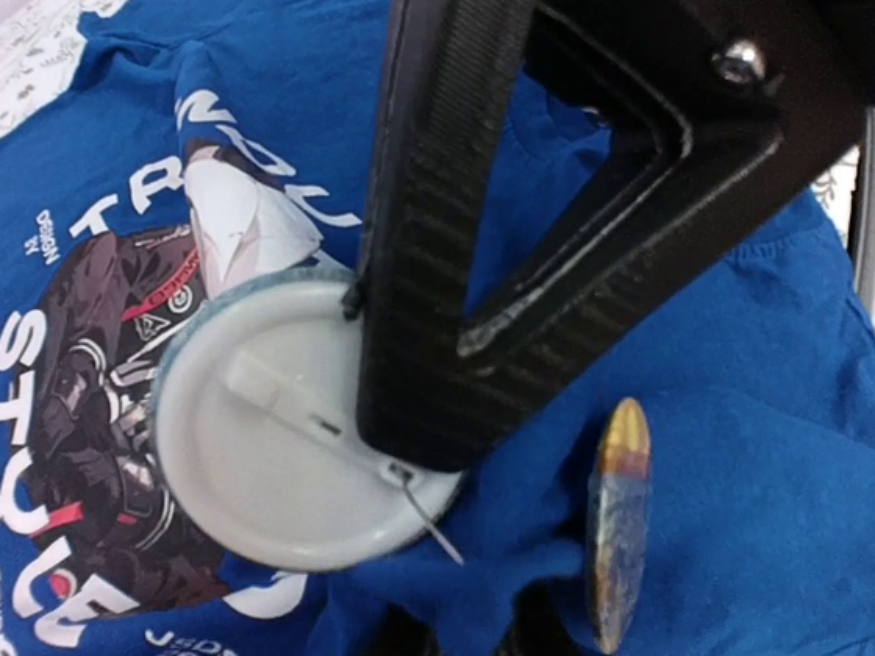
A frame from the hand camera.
- To drag the round badge away from the centre of the photo, which way should it be pulled, right or left?
a. left
b. right
- a
- Which side of the image is free of the T-shirt at pixel (803, 528), left or right?
a. right
b. left
- b
- Which half of the photo would a careless crop have to discard to lose the round badge, right or left?
a. left
b. right
- a
- Would the T-shirt at pixel (803, 528) sit on the left once the photo is rotated through 180 degrees?
a. no
b. yes
- b
